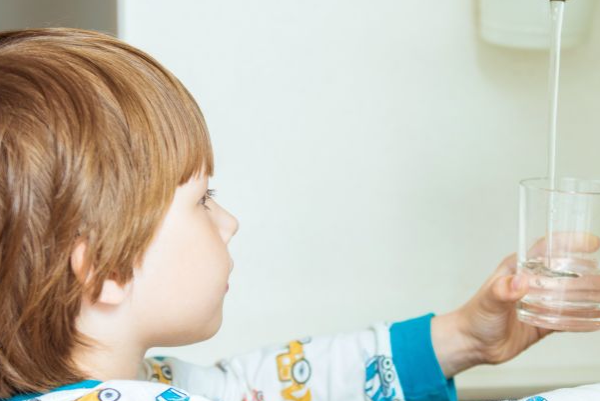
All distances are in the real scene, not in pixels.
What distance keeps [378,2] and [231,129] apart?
188mm

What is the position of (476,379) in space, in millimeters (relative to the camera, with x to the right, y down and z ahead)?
(171, 174, 1161)

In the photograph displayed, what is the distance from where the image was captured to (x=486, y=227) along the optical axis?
1.22 m

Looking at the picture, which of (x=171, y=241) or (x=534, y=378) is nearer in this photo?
(x=171, y=241)

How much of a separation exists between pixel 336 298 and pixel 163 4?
1.09 ft

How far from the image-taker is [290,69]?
46.3 inches

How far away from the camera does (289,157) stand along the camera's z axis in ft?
3.90

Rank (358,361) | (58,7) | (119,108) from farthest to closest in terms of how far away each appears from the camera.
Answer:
(58,7) → (358,361) → (119,108)

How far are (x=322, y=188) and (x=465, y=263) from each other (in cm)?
17

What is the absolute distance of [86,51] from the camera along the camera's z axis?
0.82m

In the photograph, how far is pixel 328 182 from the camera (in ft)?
3.92

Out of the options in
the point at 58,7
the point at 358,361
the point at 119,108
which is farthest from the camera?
the point at 58,7

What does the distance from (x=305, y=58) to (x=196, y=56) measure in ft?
0.35

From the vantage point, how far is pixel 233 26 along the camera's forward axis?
1.16 metres

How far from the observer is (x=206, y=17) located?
45.4 inches

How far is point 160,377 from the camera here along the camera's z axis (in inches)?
38.2

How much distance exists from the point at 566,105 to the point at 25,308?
0.64 m

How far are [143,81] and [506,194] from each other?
1.66 ft

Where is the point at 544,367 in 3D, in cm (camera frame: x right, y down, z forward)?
(25, 17, 123)

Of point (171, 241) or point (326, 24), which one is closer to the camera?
point (171, 241)

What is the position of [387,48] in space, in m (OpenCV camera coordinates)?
(0.09, -0.15, 1.18)

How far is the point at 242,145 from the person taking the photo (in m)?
1.18

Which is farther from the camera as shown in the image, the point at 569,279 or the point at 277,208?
the point at 277,208
